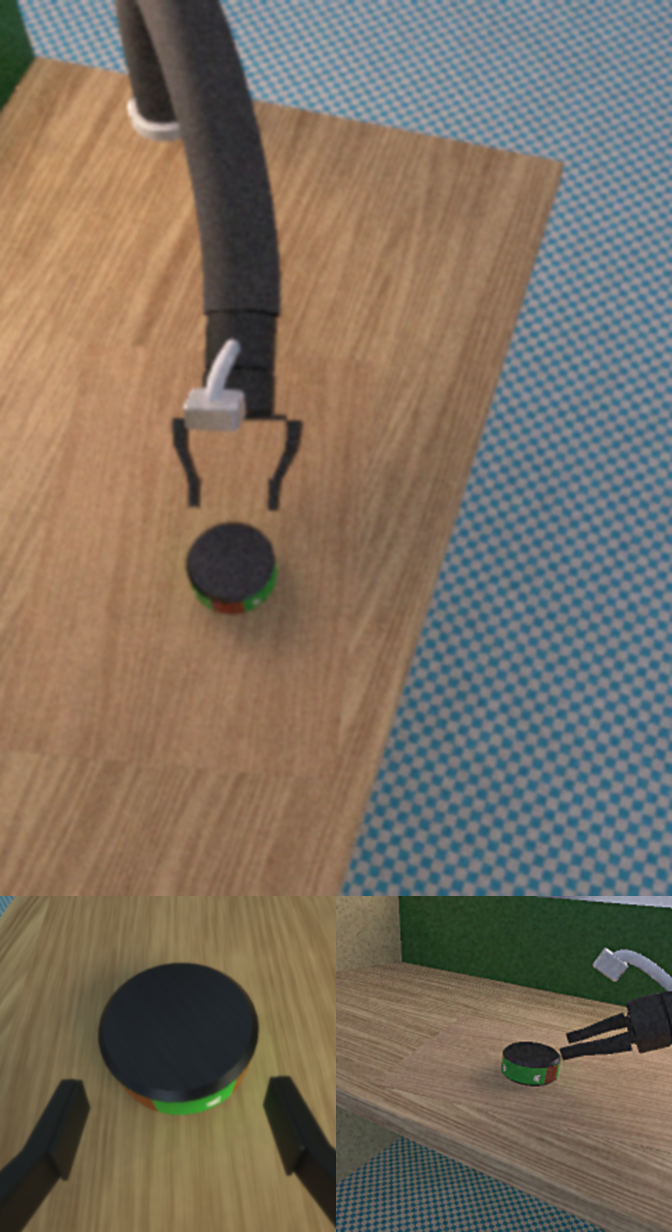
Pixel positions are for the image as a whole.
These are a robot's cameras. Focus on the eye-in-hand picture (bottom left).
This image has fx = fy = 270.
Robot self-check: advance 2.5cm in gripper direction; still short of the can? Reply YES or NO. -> YES
